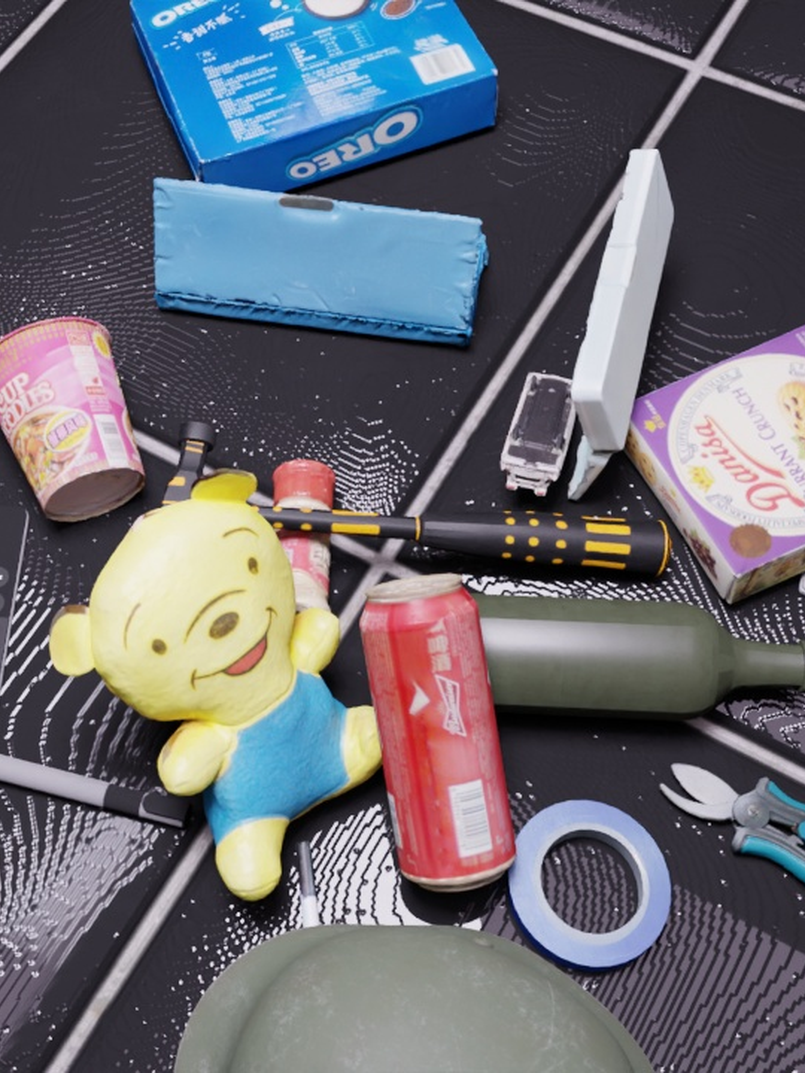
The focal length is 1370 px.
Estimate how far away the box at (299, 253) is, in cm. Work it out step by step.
Edges: (153, 242), (480, 282)
True span ≈ 23.0 cm
Apparent span = √((480 − 153)² + (282 − 242)²) = 329 px
Depth = focal length × true span / apparent span = 1370 × 23.0 / 329 = 95.8 cm
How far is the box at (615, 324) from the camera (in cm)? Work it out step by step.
Edges: (654, 148), (580, 498)
True span ≈ 23.2 cm
Apparent span = √((654 − 580)² + (498 − 148)²) = 358 px
Depth = focal length × true span / apparent span = 1370 × 23.2 / 358 = 88.8 cm
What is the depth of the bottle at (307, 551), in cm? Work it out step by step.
Edges: (305, 459), (298, 608)
True span ≈ 9.6 cm
Apparent span = √((305 − 298)² + (608 − 459)²) = 149 px
Depth = focal length × true span / apparent span = 1370 × 9.6 / 149 = 88.3 cm
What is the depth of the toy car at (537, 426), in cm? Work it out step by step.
Edges: (555, 375), (524, 490)
True span ≈ 7.8 cm
Apparent span = √((555 − 524)² + (490 − 375)²) = 119 px
Depth = focal length × true span / apparent span = 1370 × 7.8 / 119 = 89.8 cm
